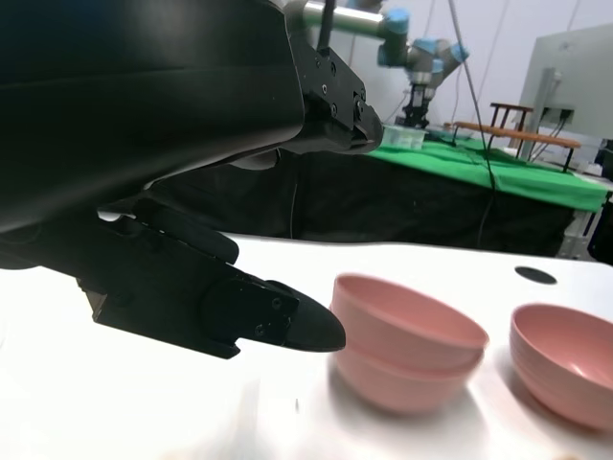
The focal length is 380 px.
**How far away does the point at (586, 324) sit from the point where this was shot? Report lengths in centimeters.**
34.7 cm

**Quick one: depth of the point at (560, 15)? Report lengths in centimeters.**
197.3 cm

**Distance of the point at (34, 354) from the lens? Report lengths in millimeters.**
283 mm

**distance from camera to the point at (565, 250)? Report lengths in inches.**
40.4 in

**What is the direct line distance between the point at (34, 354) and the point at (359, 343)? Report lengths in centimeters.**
24.3 cm

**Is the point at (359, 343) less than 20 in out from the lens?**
Yes

